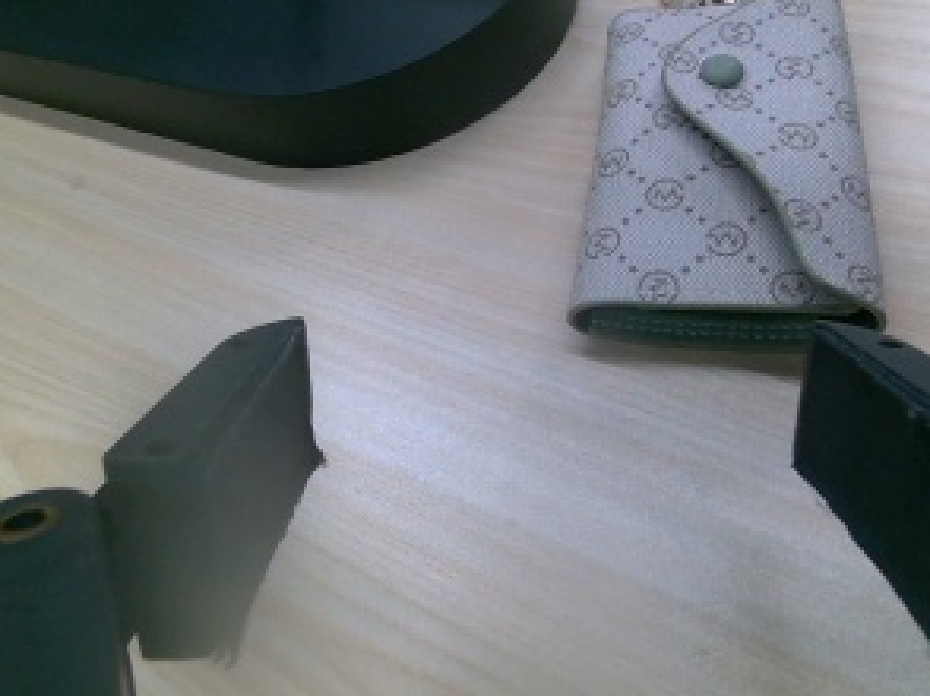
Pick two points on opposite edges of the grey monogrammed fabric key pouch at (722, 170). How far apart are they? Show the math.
Real size ≈ 6.0 cm
Edges: (591, 188), (861, 152)
Size in the image = √((861 − 591)² + (188 − 152)²) = 272 px
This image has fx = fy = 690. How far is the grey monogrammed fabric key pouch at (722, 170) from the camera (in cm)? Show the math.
Distance = focal length × real size / size in the image = 690 × 6.0 / 272 = 15.2 cm
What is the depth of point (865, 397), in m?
0.082
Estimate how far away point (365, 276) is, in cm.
18.9
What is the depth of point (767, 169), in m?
0.148
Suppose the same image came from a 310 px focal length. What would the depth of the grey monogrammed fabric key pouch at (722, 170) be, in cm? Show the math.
Distance = focal length × real size / size in the image = 310 × 6.0 / 272 = 6.8 cm
